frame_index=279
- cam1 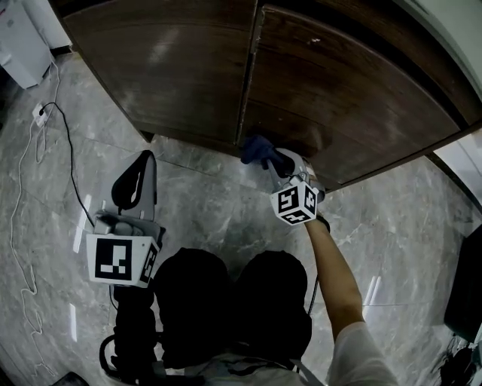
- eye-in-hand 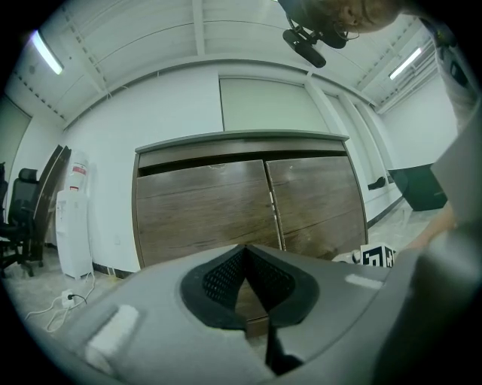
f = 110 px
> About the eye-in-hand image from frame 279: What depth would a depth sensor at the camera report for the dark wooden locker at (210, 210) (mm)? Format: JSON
{"answer_mm": 260}
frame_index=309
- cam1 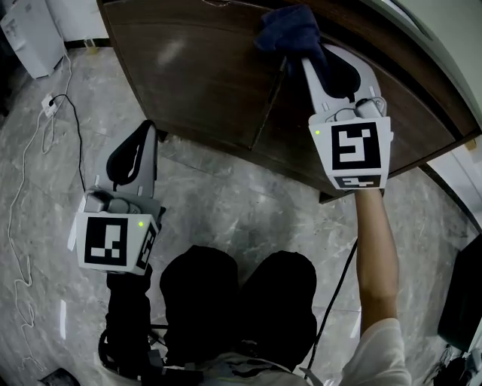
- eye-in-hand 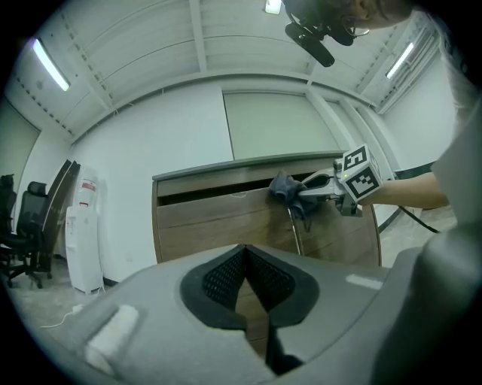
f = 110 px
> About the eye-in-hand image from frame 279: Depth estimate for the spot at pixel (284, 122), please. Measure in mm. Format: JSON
{"answer_mm": 1224}
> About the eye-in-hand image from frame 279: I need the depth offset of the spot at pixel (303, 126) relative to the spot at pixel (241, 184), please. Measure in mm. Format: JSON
{"answer_mm": 963}
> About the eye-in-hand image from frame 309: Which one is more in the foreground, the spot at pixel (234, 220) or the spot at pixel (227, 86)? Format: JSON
{"answer": "spot at pixel (234, 220)"}
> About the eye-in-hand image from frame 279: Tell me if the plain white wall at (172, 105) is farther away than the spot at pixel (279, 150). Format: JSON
{"answer": true}
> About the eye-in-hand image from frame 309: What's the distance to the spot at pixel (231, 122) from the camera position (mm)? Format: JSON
{"answer_mm": 1299}
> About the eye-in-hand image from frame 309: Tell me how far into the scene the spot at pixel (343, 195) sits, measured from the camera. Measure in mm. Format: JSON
{"answer_mm": 184}
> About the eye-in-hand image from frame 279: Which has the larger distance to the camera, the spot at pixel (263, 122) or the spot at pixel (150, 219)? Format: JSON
{"answer": "spot at pixel (263, 122)"}
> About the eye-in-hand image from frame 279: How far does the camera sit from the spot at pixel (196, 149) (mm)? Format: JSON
{"answer_mm": 281}
